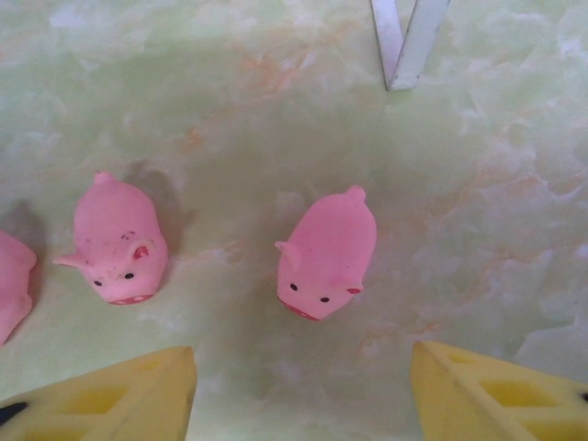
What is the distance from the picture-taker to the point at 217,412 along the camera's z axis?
132 millimetres

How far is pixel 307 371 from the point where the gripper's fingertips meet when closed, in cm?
4.7

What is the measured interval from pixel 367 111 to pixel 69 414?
15.4 centimetres

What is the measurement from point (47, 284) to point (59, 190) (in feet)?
0.14

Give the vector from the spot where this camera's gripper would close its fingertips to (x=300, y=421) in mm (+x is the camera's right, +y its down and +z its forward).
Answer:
(0, 37, 37)

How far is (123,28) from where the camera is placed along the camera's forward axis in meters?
0.19

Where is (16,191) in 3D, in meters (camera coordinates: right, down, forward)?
(-0.129, -0.014, 0.162)

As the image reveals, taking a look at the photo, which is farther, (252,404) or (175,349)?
(252,404)

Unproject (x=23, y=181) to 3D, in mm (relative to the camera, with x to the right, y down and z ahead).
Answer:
(-126, -18, 164)

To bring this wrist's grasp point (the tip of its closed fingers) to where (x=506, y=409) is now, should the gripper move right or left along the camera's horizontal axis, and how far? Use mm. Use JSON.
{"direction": "right", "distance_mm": 33}

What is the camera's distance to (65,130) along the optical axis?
17.1cm

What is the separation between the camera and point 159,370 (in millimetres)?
76

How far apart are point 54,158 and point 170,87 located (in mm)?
64

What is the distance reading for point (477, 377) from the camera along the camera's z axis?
70 mm

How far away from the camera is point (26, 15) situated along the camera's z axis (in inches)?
7.59

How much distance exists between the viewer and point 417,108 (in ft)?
0.55

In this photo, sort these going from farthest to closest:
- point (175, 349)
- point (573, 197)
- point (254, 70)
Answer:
1. point (254, 70)
2. point (573, 197)
3. point (175, 349)

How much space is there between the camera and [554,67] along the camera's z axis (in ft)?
0.56

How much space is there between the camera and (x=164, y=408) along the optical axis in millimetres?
75

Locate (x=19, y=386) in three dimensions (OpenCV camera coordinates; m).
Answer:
(-0.108, 0.064, 0.138)

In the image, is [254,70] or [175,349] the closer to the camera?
[175,349]

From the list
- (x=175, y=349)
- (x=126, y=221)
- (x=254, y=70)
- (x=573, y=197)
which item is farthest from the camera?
(x=254, y=70)

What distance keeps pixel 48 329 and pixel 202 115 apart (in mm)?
113

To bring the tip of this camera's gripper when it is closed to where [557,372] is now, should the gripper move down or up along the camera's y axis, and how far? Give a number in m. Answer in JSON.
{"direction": "down", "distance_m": 0.020}

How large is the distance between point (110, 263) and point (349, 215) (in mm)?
86

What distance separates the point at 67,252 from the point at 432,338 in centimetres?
15.5
